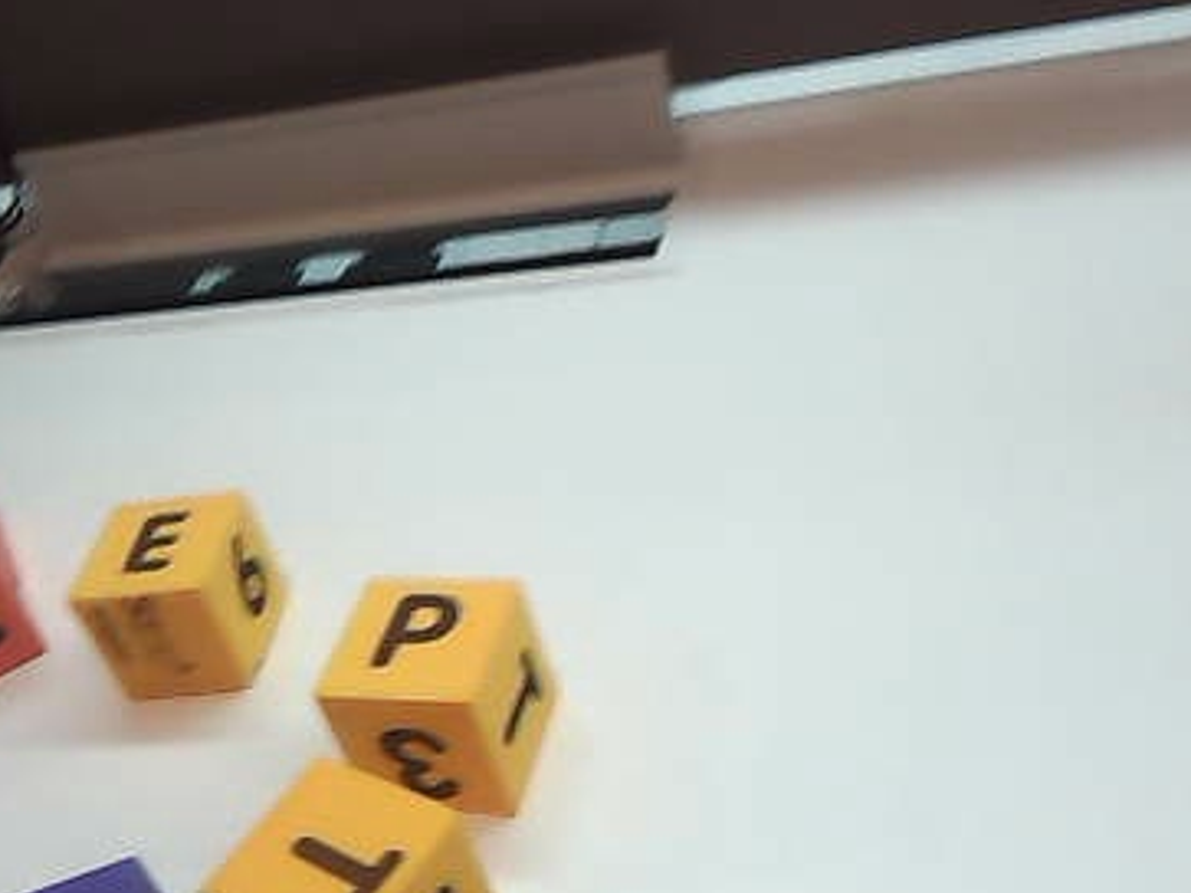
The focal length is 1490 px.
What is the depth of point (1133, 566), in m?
0.450
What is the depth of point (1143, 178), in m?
0.614
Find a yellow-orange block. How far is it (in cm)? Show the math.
Pixel: (178, 589)
Edges: (74, 608), (286, 585)
Span in pixels = √((286 - 74)² + (608 - 585)²) = 213 px
Actual span ≈ 7.6 cm
Depth = focal length × actual span / span in pixels = 1490 × 7.6 / 213 = 53.2 cm
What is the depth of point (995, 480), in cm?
49.6
